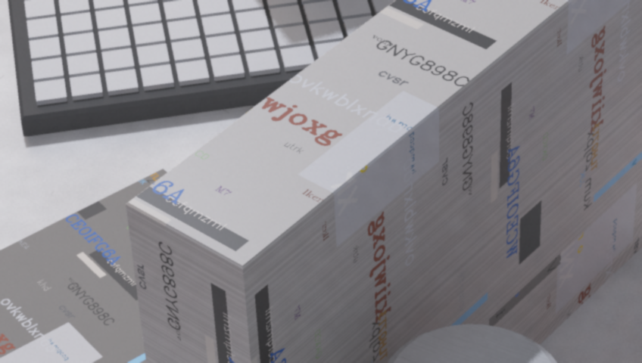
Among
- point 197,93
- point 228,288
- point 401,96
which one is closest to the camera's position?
point 228,288

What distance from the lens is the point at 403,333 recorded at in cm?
91.0

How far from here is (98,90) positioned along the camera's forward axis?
1.156 metres

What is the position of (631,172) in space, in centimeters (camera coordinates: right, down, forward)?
(14.6, -0.4, 102.5)

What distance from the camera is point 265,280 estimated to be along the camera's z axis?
80.5cm

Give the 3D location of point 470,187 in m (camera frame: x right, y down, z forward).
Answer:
(0.062, 0.002, 0.903)

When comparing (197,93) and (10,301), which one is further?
(197,93)

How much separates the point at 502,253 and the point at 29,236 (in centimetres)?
25.1

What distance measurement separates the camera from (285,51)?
3.858ft

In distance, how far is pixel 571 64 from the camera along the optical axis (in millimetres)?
930

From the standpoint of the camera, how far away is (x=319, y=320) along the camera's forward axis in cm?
84.9

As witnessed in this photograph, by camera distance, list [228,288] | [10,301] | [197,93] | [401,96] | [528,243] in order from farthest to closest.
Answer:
1. [197,93]
2. [10,301]
3. [528,243]
4. [401,96]
5. [228,288]

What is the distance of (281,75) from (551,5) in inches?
11.29

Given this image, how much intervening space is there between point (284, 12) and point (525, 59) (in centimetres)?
32.8

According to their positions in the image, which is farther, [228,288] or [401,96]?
[401,96]

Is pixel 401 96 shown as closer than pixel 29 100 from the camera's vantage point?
Yes

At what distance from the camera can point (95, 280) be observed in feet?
3.422

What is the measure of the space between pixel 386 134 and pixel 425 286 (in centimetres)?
9.1

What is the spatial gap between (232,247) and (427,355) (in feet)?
0.363

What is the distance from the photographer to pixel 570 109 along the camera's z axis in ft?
3.106

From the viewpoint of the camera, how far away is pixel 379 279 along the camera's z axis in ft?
2.867

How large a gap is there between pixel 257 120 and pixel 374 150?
0.162 feet

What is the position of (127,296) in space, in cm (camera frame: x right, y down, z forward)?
(-9.2, 5.4, 103.4)
